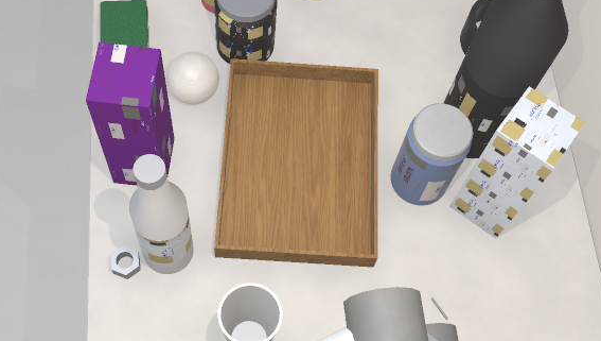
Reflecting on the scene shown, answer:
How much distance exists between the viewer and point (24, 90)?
200.0 cm

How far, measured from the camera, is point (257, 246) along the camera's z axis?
3.228 feet

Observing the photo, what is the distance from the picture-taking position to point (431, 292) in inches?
38.52

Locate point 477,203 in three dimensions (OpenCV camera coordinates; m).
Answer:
(0.210, 0.039, 0.977)

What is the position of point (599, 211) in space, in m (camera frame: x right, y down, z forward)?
(0.418, 0.058, 1.157)

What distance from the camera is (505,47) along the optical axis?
0.848 meters

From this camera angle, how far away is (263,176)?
1.023 metres

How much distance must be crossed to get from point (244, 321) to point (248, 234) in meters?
0.108

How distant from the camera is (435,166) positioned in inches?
36.11

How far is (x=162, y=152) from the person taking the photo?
3.117 ft

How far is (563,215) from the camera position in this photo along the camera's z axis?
1.033m

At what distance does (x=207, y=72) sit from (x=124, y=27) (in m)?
0.147

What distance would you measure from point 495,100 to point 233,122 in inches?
12.98

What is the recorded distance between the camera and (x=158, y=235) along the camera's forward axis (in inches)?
33.30

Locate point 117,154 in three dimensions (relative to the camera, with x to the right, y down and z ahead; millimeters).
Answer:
(-209, -18, 933)
